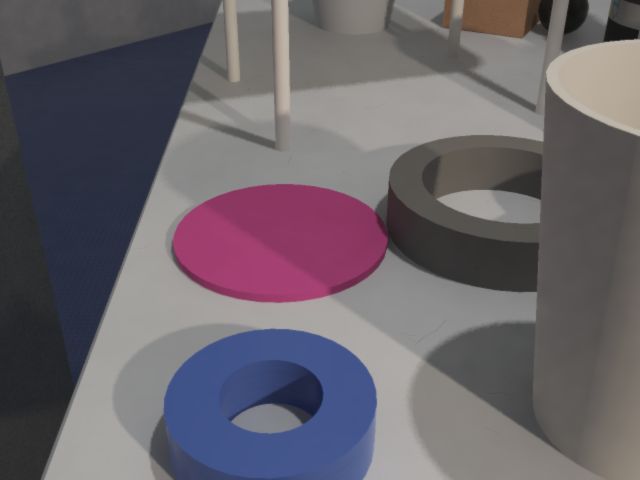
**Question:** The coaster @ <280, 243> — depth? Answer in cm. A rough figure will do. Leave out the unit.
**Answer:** 33

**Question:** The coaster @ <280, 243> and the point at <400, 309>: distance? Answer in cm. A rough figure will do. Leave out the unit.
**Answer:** 7

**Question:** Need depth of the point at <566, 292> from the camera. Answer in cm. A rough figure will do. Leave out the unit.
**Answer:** 20

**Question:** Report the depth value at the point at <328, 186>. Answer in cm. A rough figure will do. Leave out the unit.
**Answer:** 39

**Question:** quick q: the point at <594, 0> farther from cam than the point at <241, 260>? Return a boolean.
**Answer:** True

